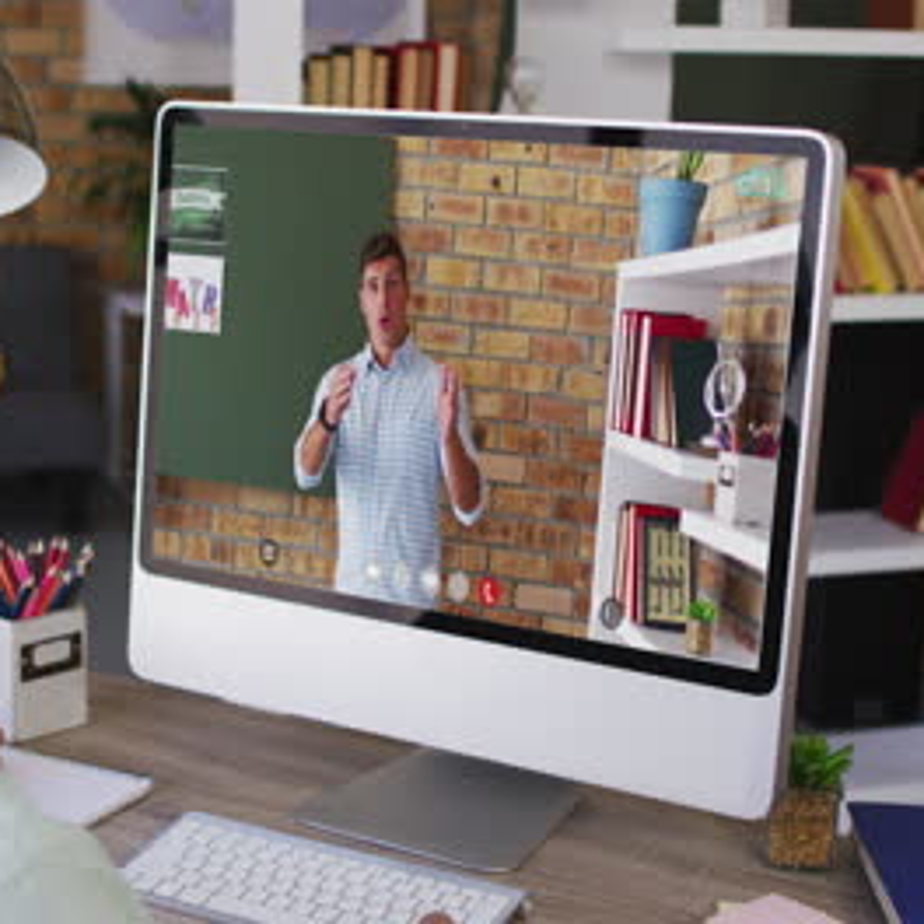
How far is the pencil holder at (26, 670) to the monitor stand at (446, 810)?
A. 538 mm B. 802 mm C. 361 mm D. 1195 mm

C.

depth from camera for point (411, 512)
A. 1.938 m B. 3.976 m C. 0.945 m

A.

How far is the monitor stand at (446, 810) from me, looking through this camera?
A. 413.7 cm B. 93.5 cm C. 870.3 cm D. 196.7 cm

D.

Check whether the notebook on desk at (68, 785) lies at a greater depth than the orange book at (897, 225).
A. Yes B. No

B.

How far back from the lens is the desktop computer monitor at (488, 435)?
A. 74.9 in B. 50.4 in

A.

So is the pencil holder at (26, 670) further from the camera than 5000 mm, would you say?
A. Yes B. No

B.

